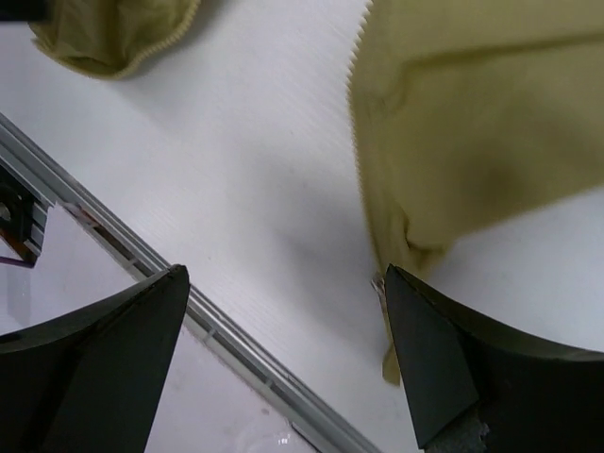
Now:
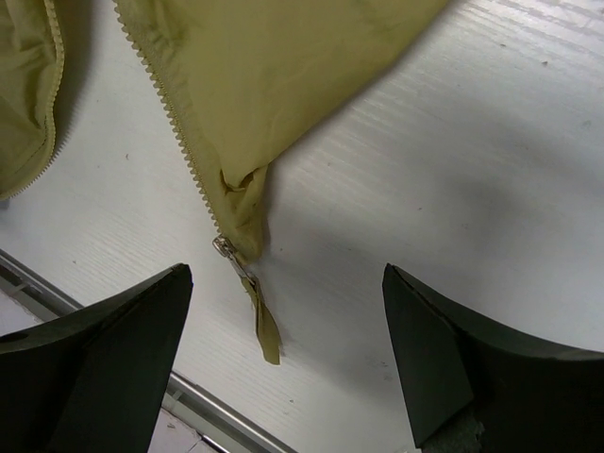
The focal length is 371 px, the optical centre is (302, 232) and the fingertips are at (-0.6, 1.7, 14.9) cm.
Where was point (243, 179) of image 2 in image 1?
[432, 248]
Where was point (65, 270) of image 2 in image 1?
[197, 261]
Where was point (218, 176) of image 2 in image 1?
[400, 233]
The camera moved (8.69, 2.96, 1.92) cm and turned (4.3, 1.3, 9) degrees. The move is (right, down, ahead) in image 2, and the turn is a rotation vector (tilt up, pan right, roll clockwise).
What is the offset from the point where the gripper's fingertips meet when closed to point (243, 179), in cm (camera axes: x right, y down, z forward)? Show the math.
Same point in image 1: (432, 248)
Lens distortion: small
Without the rotation = (432, 248) rotated by (-4.3, -1.3, -9) degrees = (426, 256)
Disparity in x = 426 - 243 = 183 px
Pixels from centre = 426 - 302 = 124 px
Depth = (focal length * move right - pixels from centre * move ahead) / disparity = (371 * 8.69 - 124 * 1.92) / 183 = (3223.99 - 238.08) / 183 = 2985.91 / 183 = 16.3 cm
Right of the camera = (x - centre x) * depth / focal length = (243 - 302) * 16.3 / 371 = -2.6 cm
Down from the camera = (y - centre y) * depth / focal length = (179 - 232) * 16.3 / 371 = -2.3 cm
Offset = (right, down, depth) - fingertips = (-2.6, -2.3, 16.3) - (-0.6, 1.7, 14.9) = (-2.0, -4.0, 1.4) cm
Between the fingers? no
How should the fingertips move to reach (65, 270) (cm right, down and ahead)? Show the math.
Same point in image 1: (197, 261)
Lens distortion: small
Without the rotation = (197, 261) rotated by (-4.3, -1.3, -9) degrees = (195, 306)
Disparity in x = 195 - 65 = 130 px
Pixels from centre = 195 - 302 = -107 px
Depth = (focal length * move right - pixels from centre * move ahead) / disparity = (371 * 8.69 - (-107) * 1.92) / 130 = (3223.99 - (-205.44)) / 130 = 3429.43 / 130 = 26.4 cm
Right of the camera: about -17.1 cm
Down from the camera: about 2.7 cm
Offset = (right, down, depth) - fingertips = (-17.1, 2.7, 26.4) - (-0.6, 1.7, 14.9) = (-16.5, 1.0, 11.5) cm
Between the fingers? no
